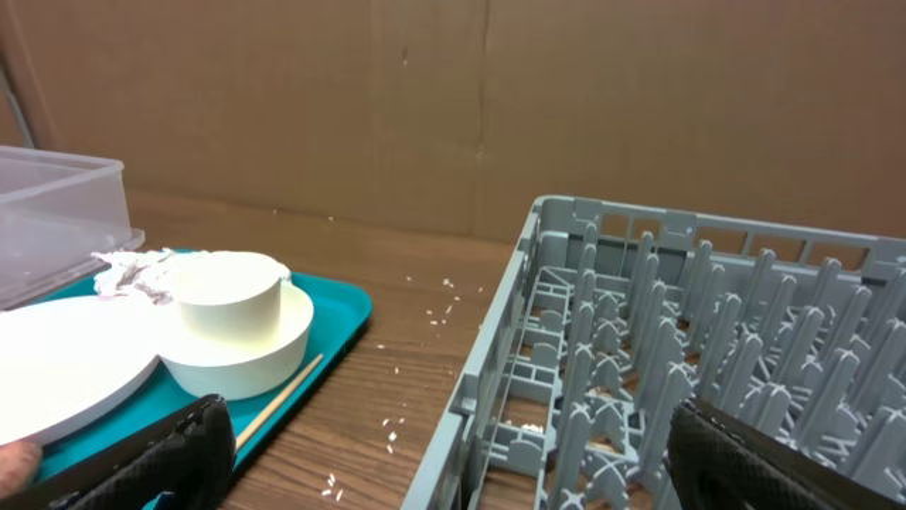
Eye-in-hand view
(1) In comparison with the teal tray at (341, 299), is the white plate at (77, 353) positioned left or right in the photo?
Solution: Left.
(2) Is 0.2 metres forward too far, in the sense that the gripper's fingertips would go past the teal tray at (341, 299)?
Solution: No.
